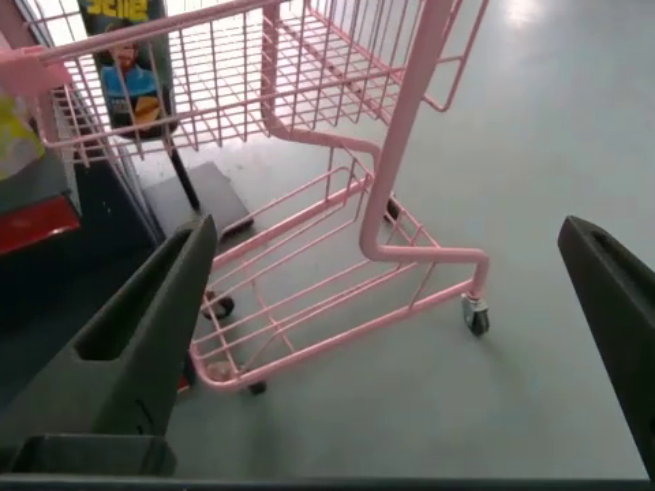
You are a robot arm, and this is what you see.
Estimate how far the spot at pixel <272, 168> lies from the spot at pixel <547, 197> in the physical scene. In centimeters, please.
About 82.6cm

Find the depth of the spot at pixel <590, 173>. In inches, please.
About 50.8in

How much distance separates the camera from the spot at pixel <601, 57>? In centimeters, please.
About 170.1cm

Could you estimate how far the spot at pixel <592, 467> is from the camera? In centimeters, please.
About 78.9cm

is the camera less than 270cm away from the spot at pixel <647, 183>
Yes

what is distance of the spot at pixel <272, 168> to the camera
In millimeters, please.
About 1408mm

